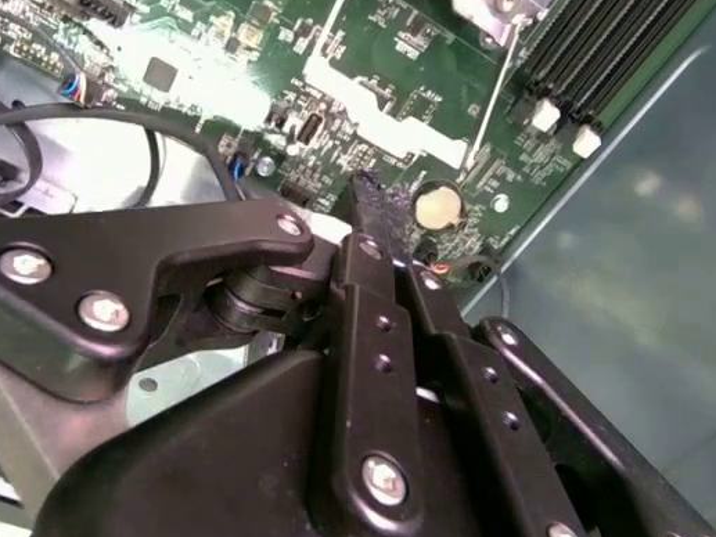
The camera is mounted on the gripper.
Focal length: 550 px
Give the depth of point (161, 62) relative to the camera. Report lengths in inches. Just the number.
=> 7.8
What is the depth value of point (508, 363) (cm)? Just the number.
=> 11.4
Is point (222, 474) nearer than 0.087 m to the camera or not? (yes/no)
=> yes
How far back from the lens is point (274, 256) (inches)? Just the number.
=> 4.2
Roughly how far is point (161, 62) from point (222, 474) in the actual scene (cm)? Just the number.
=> 17.9
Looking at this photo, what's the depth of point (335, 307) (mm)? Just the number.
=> 99
